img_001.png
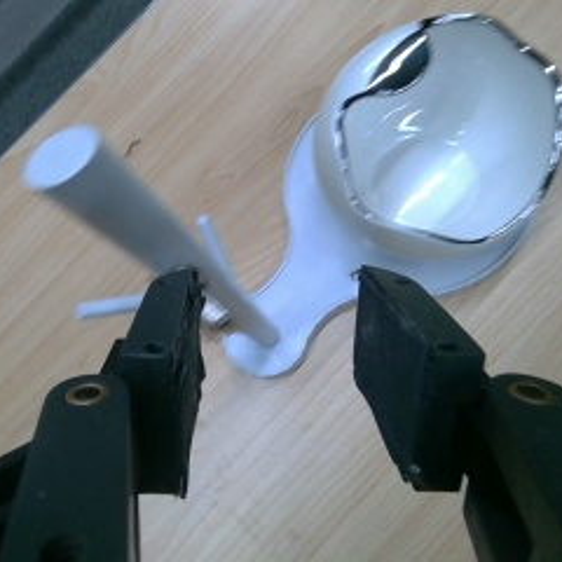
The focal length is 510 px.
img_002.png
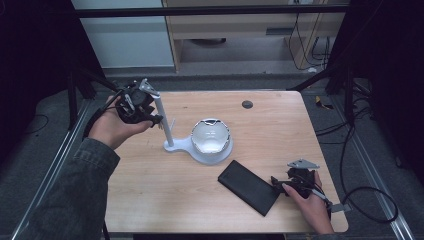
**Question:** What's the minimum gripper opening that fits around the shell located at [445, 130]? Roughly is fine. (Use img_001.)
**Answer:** The width across the shell located at [445, 130] works out to 13 cm.

